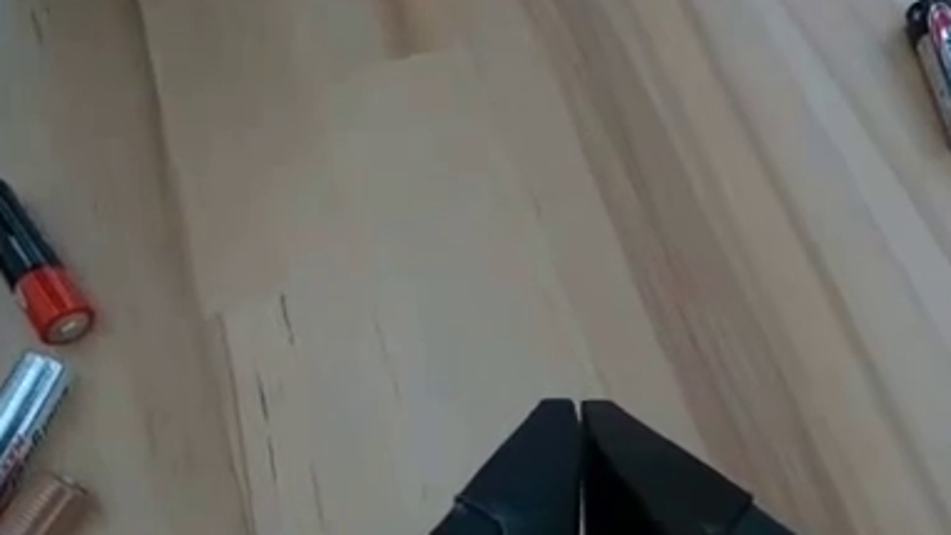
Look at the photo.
In this picture, the silvery battery @ (939, 33) is left of the gripper or right?
Answer: right
What is the depth gap between the gripper fingertips and the silvery battery @ (939, 33), along the approach direction only? [inches]
Answer: 6.2
Find the gripper-frame vertical offset from the pointing axis to the silvery battery @ (939, 33). [inches]
Answer: 1.8 up
